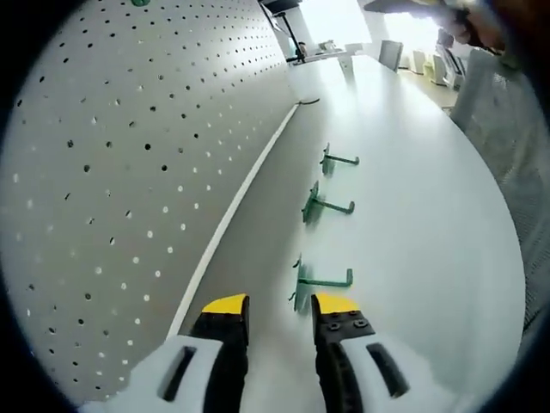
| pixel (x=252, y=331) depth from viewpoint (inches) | 4.8 |
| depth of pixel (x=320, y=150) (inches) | 9.6 |
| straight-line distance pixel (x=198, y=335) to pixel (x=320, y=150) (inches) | 9.8 |
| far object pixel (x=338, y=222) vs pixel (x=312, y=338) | pixel (x=338, y=222) |
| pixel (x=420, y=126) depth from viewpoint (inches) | 8.1 |
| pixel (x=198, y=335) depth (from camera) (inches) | 2.4 |
